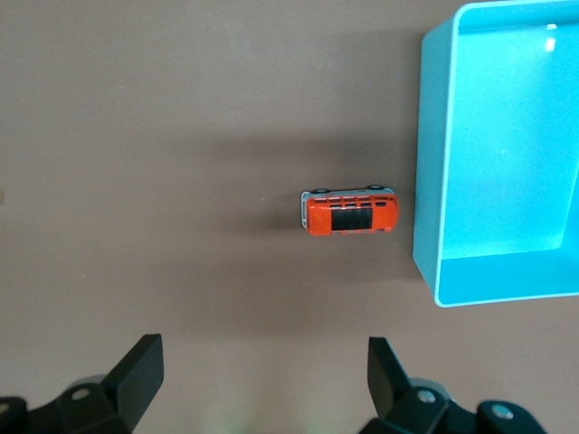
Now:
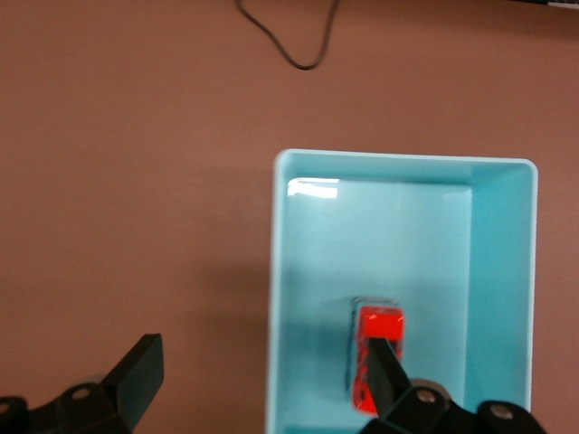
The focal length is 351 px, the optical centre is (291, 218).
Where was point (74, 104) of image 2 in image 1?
out of view
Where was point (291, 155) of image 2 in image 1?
[469, 10]
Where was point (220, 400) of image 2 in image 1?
[369, 248]
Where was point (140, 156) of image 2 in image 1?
[274, 30]
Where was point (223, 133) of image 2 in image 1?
out of view
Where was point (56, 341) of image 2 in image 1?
[223, 219]
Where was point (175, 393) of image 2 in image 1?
[331, 248]
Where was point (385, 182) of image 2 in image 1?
[525, 30]
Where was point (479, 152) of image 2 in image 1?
out of view
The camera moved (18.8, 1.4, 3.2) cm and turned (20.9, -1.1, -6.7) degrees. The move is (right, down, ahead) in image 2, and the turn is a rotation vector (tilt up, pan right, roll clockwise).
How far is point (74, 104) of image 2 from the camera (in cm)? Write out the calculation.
In image 1: out of view, so can't triangulate
Estimated depth ≈ 42.4 cm
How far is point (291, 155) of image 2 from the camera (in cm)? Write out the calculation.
In image 1: (469, 10)
Lens distortion: small
With the camera's turn undone = (469, 10) rotated by (-20.9, 1.1, 6.7) degrees = (469, 175)
Disparity in x = 469 - 291 = 178 px
Pixels from centre = 469 - 291 = 178 px
Depth = (focal length * move right - pixels from centre * move ahead) / disparity = (351 * 18.8 - 178 * 3.2) / 178 = (6598.8 - 569.6) / 178 = 6029.2 / 178 = 33.9 cm
